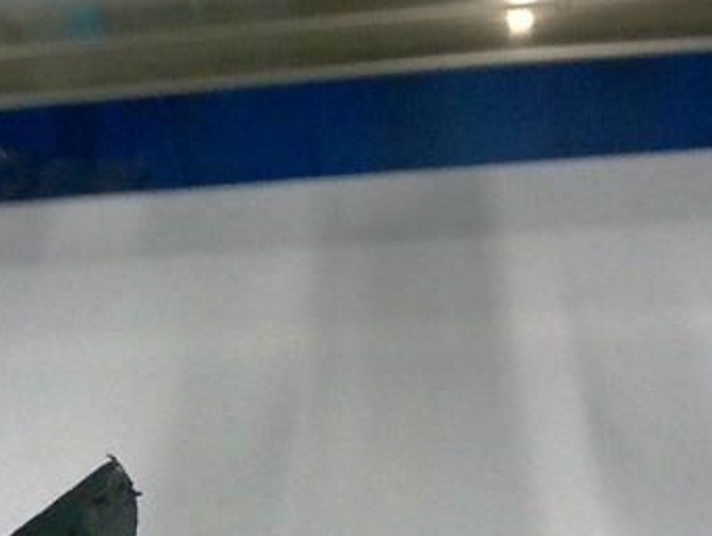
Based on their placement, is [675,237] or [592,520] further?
[675,237]

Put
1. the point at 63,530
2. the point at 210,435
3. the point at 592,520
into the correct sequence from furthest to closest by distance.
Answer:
the point at 210,435 → the point at 592,520 → the point at 63,530

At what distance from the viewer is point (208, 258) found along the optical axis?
0.329 metres

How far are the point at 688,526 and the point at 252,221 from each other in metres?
0.198

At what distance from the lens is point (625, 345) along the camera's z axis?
275 millimetres

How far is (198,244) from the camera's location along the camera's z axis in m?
0.336

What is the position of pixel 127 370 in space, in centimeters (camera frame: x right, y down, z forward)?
(-8.1, 3.7, 29.9)

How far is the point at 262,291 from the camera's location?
1.029 ft

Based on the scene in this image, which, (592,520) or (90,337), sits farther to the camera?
(90,337)

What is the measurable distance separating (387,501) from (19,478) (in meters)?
0.123

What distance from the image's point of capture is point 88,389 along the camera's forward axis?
296 millimetres

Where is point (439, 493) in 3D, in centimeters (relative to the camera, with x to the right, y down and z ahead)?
(2.5, 6.9, 24.9)

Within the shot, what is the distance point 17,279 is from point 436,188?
0.171 meters

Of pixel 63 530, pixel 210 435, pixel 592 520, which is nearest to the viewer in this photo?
pixel 63 530

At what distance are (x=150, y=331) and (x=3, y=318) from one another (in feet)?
0.202

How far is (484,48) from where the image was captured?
0.854 feet

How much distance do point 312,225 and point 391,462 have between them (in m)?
0.111

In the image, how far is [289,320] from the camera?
30.2 cm

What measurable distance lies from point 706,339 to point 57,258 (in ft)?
0.817

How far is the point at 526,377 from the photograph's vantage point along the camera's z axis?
27.2 centimetres

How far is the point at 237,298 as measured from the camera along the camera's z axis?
1.029ft

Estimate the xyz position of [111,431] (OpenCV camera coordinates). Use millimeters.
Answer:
(-82, 55, 283)

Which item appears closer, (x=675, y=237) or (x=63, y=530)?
(x=63, y=530)
